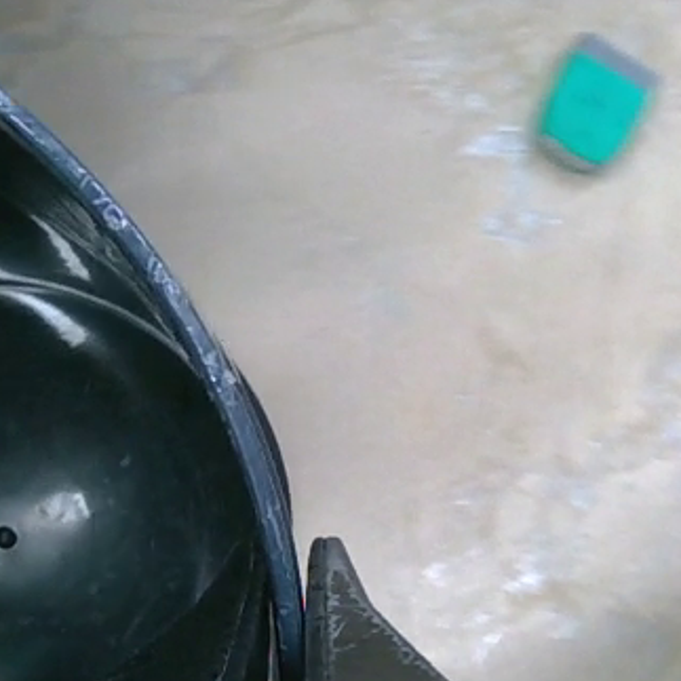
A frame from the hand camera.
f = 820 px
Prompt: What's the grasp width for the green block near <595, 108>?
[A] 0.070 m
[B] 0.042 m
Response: [B]

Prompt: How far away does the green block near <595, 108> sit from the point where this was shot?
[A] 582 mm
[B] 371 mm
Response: [B]

